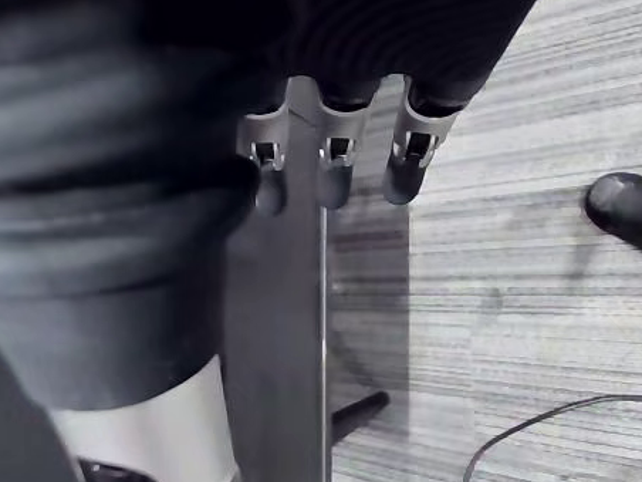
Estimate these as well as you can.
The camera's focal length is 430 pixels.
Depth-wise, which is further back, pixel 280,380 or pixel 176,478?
Pixel 280,380, by depth.
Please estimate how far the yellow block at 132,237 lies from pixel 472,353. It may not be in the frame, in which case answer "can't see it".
can't see it
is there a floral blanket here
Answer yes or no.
No.
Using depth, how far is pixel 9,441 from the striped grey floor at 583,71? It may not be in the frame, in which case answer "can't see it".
My estimate is 24.2 in.
